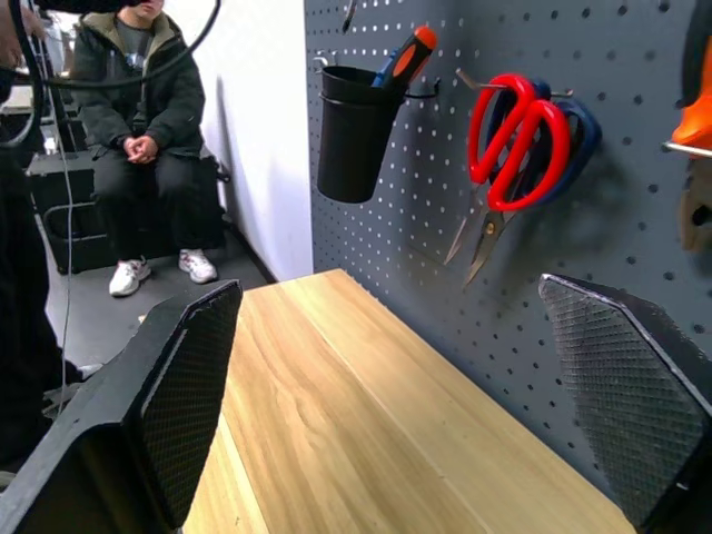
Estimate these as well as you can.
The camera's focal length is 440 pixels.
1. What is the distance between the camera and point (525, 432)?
Approximately 39.8 cm.
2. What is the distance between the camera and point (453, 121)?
Approximately 40.3 cm.
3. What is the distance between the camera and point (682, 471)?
Approximately 6.1 cm.
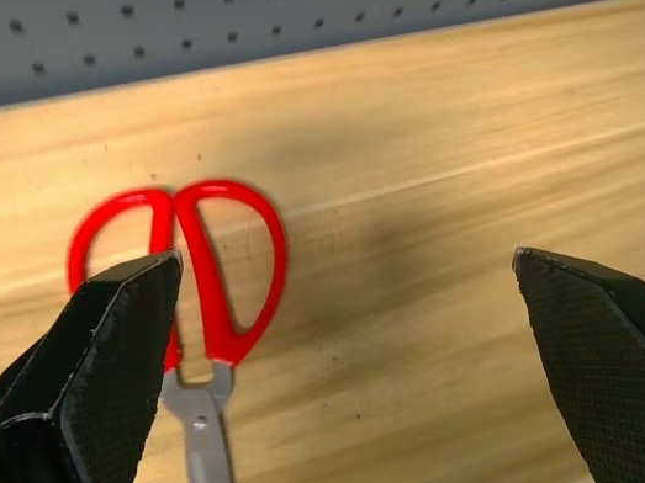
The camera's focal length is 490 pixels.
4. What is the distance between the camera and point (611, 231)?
Approximately 24.3 cm.
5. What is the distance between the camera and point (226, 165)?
Approximately 24.2 cm.
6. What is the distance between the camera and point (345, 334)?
Approximately 20.4 cm.
